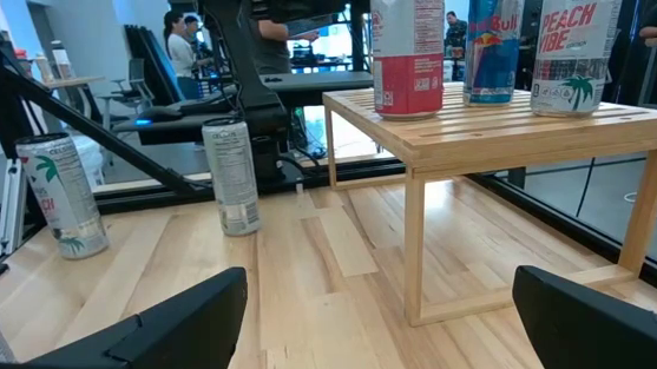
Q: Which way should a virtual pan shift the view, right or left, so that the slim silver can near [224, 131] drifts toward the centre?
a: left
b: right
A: a
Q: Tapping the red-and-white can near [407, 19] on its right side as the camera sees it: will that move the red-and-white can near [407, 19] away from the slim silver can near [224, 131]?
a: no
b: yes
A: a
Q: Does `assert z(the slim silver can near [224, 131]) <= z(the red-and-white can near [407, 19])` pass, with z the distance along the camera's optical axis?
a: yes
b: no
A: b
